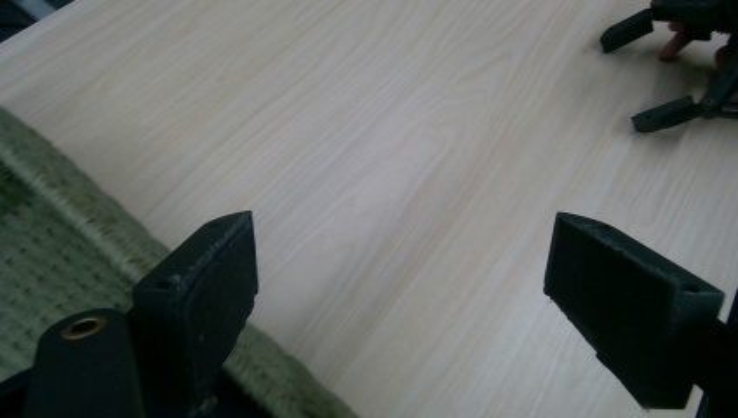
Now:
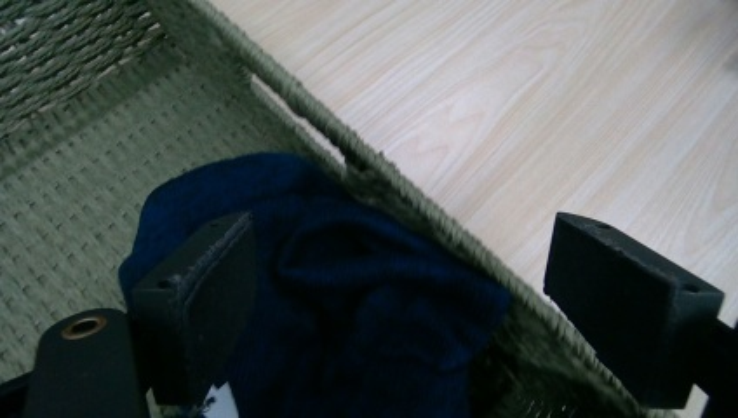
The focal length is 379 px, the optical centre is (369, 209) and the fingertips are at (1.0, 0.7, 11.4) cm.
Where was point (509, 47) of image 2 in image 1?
[411, 127]
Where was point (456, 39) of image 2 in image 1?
[358, 122]
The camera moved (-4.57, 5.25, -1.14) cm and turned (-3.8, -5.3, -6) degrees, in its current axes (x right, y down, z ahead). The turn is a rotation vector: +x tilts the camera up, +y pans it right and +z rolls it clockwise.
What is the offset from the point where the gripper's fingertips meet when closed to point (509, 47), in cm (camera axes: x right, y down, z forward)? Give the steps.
Same point in image 1: (411, 127)
Lens distortion: small
With the camera's turn undone = (411, 127) rotated by (3.8, 5.3, 6) degrees = (458, 106)
Parallax in y = 106 − 47 = 59 px
Pixels from centre = 106 − 209 = -103 px
Depth = (focal length × move down − pixels from centre × move ahead) ÷ parallax = (379 × 5.25 − (-103) × (-1.14)) ÷ 59 = (1989.75 − 117.42) ÷ 59 = 1872.33 ÷ 59 = 31.7 cm
Right of the camera = (x − centre x) × depth ÷ focal length = (509 − 369) × 31.7 ÷ 379 = 11.7 cm
Down from the camera = (y − centre y) × depth ÷ focal length = (47 − 209) × 31.7 ÷ 379 = -13.5 cm
From the fingertips = (right, down, depth) − fingertips = (11.7, -13.5, 31.7) − (1.0, 0.7, 11.4) = (10.7, -14.2, 20.3) cm
Between the fingers? no
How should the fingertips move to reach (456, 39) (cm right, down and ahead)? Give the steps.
Same point in image 1: (358, 122)
Lens distortion: small
With the camera's turn undone = (358, 122) rotated by (3.8, 5.3, 6) degrees = (404, 96)
Parallax in y = 96 − 39 = 57 px
Pixels from centre = 96 − 209 = -113 px
Depth = (focal length × move down − pixels from centre × move ahead) ÷ parallax = (379 × 5.25 − (-113) × (-1.14)) ÷ 57 = (1989.75 − 128.82) ÷ 57 = 1860.93 ÷ 57 = 32.6 cm
Right of the camera = (x − centre x) × depth ÷ focal length = (456 − 369) × 32.6 ÷ 379 = 7.5 cm
Down from the camera = (y − centre y) × depth ÷ focal length = (39 − 209) × 32.6 ÷ 379 = -14.6 cm
From the fingertips = (right, down, depth) − fingertips = (7.5, -14.6, 32.6) − (1.0, 0.7, 11.4) = (6.5, -15.3, 21.2) cm
Between the fingers? no
